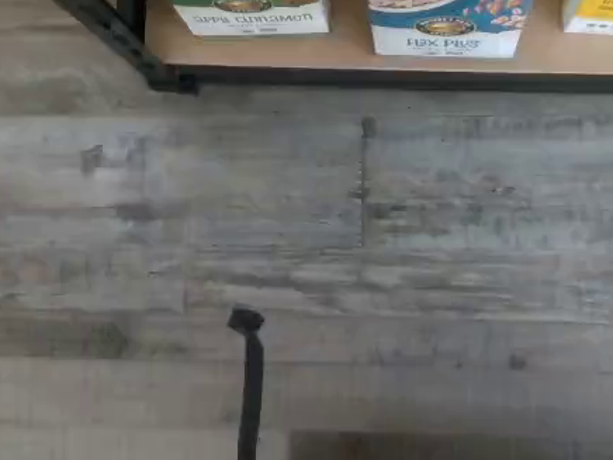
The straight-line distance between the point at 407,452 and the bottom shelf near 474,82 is 37 cm.
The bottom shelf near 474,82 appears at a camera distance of 81 cm.
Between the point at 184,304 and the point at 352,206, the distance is 20 cm.
